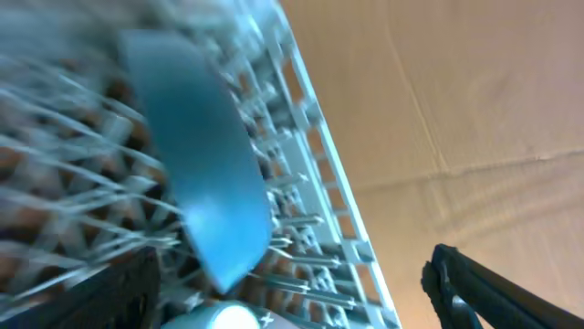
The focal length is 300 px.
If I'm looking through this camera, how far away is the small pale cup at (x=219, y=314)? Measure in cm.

23.2 cm.

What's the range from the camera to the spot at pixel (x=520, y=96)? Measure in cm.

30.5 cm.

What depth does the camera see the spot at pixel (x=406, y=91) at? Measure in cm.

37.6 cm.

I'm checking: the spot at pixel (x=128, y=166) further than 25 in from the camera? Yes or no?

No.

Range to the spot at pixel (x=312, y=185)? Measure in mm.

380 mm.

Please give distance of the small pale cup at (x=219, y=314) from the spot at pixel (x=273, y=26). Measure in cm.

30.6 cm.

